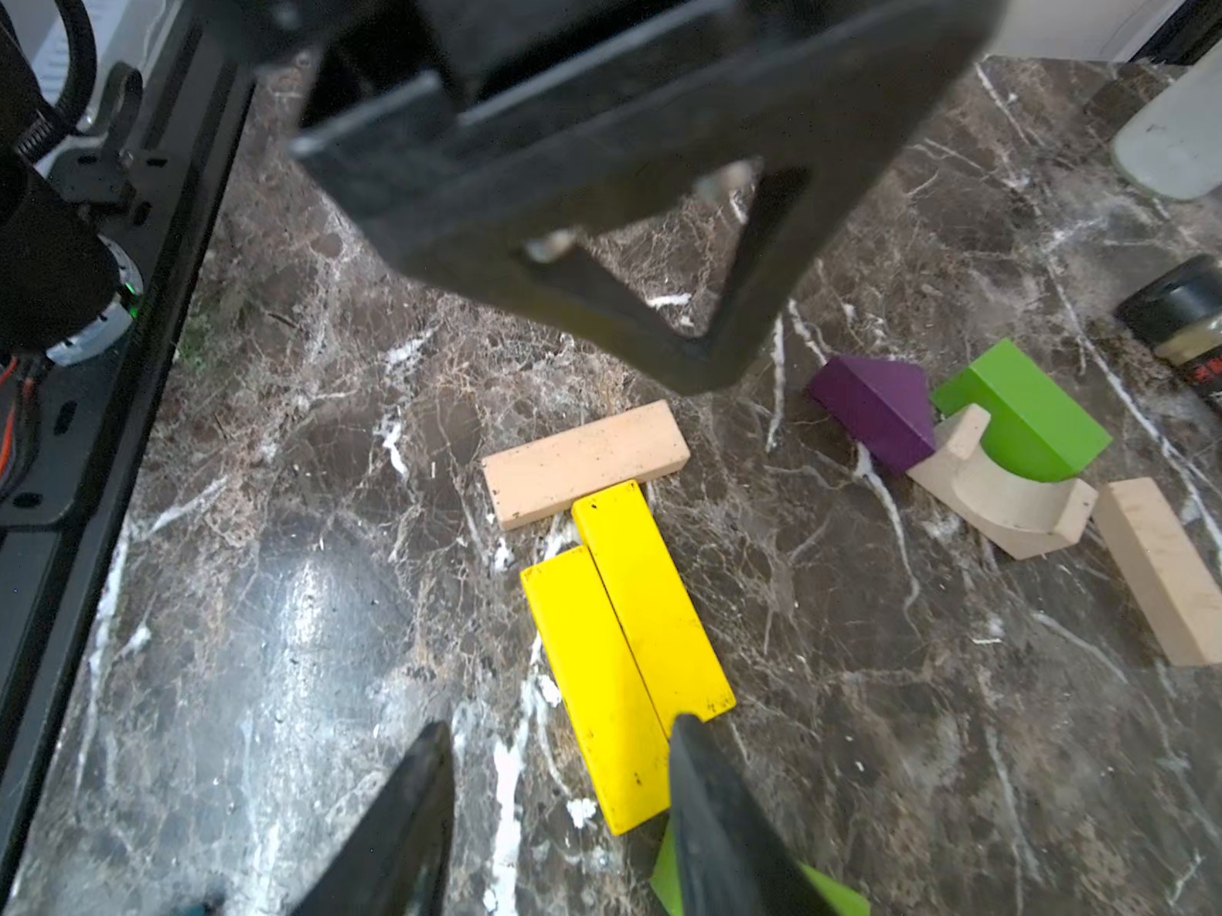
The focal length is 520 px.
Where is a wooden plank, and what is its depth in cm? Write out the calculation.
Location: (539, 476)
Opposite edges: (491, 495), (680, 432)
Apparent size = √((680 − 491)² + (495 − 432)²) = 199 px
Real size ≈ 8.8 cm
Distance from the camera = focal length × real size ÷ apparent size = 520 × 8.8 ÷ 199 = 23.0 cm
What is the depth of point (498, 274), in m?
0.068
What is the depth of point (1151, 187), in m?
0.338
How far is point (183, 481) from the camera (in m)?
0.227
